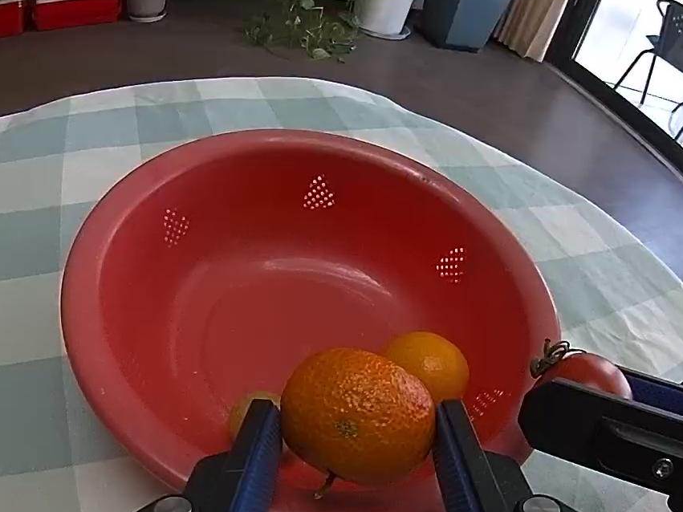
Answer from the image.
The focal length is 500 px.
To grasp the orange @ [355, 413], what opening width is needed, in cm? I'd say 3.6 cm.
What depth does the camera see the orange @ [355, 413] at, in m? 0.106 m, roughly.
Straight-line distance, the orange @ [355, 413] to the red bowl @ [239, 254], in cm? Best guess: 16.0 cm.
